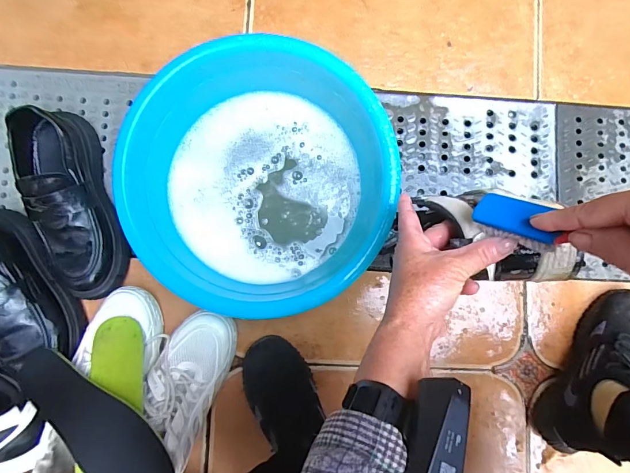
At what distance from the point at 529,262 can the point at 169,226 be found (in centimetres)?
45.3

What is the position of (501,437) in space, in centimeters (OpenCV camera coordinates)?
(29.3, 31.5, 58.3)

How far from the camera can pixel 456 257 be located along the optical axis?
1.071 ft

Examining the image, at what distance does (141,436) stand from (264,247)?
301 mm

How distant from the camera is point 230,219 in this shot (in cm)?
55.9

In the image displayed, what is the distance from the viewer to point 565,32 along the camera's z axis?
2.034 feet

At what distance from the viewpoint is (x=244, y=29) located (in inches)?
24.40

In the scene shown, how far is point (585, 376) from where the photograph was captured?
523 mm

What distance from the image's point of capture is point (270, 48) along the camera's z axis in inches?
19.20

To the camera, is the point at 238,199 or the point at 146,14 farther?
the point at 146,14

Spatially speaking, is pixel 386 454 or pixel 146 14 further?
pixel 146 14

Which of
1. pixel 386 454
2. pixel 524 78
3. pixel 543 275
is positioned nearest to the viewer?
pixel 386 454

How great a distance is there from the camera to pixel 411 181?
61.0cm

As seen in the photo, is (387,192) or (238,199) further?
(238,199)

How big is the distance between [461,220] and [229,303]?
289mm

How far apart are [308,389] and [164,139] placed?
16.41 inches

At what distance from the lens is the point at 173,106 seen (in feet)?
1.66

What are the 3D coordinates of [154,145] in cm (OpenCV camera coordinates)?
(-21.8, -12.4, 50.8)

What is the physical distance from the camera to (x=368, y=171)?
53.4 cm

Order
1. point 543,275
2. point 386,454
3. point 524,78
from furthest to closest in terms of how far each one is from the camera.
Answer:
point 524,78, point 543,275, point 386,454

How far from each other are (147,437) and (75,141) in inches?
16.95

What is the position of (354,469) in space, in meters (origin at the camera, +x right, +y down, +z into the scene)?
(0.026, 0.155, 0.248)

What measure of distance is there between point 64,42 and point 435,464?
0.77 m
